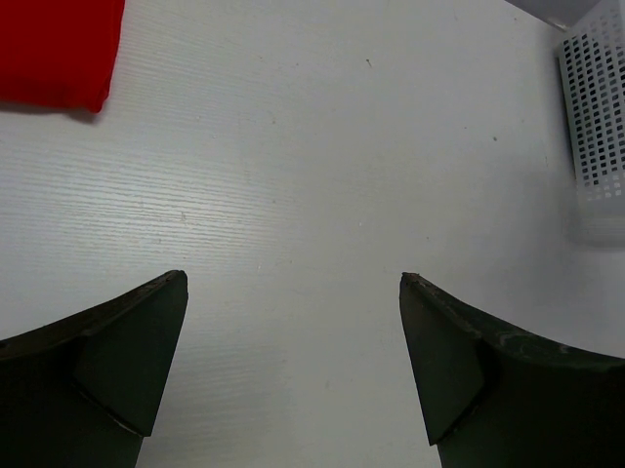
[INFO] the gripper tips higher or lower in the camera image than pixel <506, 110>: lower
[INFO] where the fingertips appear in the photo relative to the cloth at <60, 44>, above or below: below
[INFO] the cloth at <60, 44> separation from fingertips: 23.5 cm
